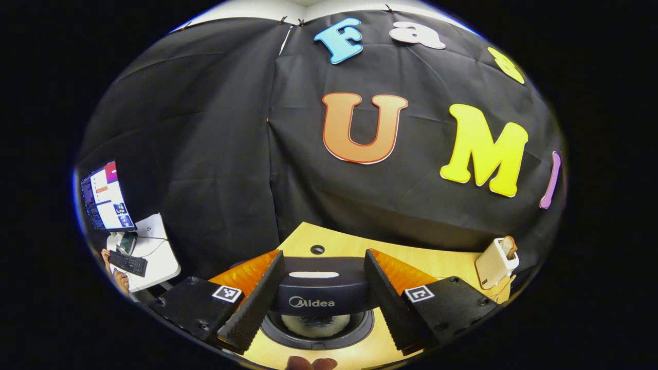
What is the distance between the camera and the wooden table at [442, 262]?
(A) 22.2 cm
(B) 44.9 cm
B
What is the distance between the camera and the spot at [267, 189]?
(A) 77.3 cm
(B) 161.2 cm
A
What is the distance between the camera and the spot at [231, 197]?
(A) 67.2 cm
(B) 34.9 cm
A
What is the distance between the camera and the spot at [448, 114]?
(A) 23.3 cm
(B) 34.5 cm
B
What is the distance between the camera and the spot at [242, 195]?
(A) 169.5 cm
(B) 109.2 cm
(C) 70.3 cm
C
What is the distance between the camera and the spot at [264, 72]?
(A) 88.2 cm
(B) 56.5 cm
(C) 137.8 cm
B
